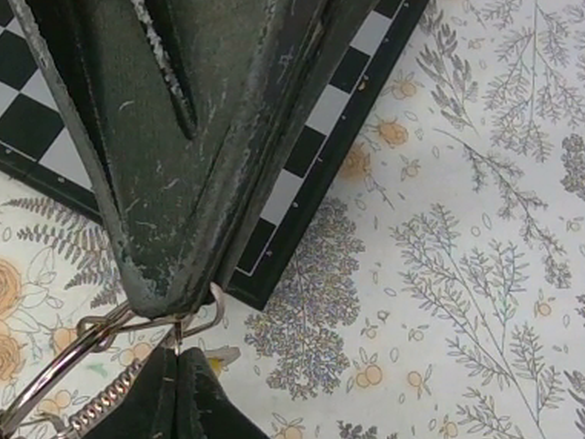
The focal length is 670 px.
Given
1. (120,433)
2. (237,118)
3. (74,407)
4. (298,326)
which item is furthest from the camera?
(298,326)

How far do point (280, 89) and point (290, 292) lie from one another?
0.285 m

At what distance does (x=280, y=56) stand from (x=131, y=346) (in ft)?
0.923

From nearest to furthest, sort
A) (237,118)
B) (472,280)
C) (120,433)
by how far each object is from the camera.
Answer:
(120,433)
(237,118)
(472,280)

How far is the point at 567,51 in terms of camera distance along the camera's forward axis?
1.722 ft

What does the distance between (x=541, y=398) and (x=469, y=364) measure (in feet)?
0.148

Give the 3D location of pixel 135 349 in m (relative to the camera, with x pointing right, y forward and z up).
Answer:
(-0.089, 0.365, -0.074)

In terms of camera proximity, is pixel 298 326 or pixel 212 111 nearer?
pixel 212 111

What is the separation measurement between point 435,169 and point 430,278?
7.7cm

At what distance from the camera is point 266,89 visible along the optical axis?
0.390 feet

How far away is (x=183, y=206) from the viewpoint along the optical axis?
125 mm

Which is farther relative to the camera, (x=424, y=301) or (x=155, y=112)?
(x=424, y=301)

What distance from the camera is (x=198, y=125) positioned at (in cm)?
12.5

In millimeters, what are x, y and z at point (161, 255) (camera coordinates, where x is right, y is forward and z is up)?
(-25, 127, -7)

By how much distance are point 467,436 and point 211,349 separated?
0.153m

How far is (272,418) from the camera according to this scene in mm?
366

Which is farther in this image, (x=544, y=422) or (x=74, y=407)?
(x=544, y=422)

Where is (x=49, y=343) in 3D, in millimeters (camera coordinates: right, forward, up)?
(-137, 356, -69)

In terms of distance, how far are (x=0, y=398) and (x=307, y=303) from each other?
18.5 centimetres

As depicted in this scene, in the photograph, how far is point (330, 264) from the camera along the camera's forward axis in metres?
0.413

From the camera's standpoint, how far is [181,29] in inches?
4.96

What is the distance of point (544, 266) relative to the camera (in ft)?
1.456

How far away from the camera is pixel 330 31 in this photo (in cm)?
13.3
